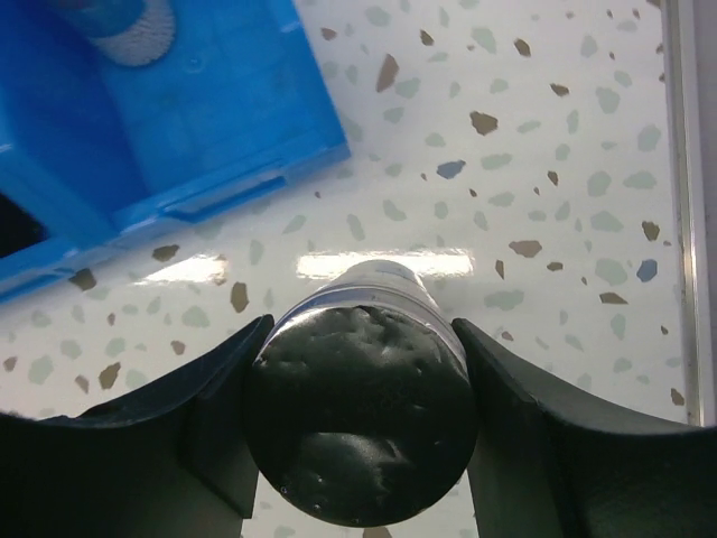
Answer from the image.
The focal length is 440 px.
- true distance the spot at pixel (275, 504) to the blue bin at pixel (224, 123): 10.2 inches
- camera depth of the silver-grey-capped jar at pixel (361, 420): 3.8 inches
- nearer the camera, the spot at pixel (280, 262) or the spot at pixel (350, 508): The spot at pixel (350, 508)
- the blue bin at pixel (224, 123) z-depth: 11.9 inches
- distance from camera to the spot at pixel (169, 284): 11.9 inches
- deeper object, the spot at pixel (573, 215) vs the spot at pixel (242, 443): The spot at pixel (573, 215)
